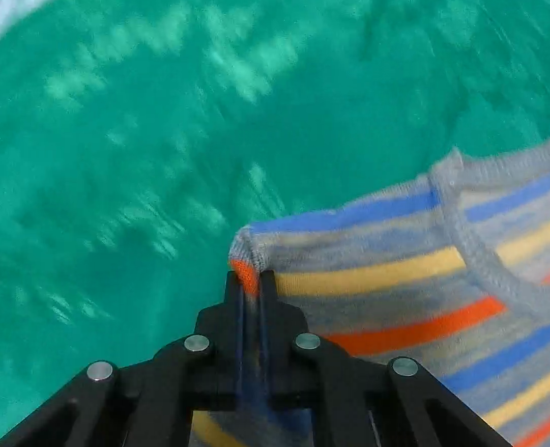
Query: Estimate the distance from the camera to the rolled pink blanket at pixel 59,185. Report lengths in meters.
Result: This photo doesn't show any rolled pink blanket.
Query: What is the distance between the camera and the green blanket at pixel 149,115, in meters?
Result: approx. 0.177 m
